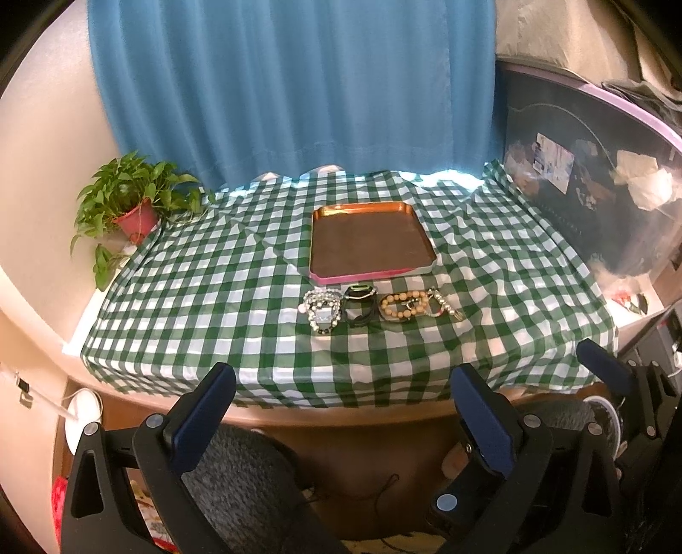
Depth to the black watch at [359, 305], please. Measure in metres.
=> roughly 0.452 m
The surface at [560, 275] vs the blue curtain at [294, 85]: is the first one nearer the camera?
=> yes
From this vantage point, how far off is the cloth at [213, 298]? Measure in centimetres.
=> roughly 49.1 cm
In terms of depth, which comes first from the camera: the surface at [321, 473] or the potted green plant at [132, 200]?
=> the potted green plant at [132, 200]
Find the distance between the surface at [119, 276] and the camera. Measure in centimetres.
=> roughly 53.6 cm
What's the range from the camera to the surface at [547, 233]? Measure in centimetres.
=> roughly 51.2 cm
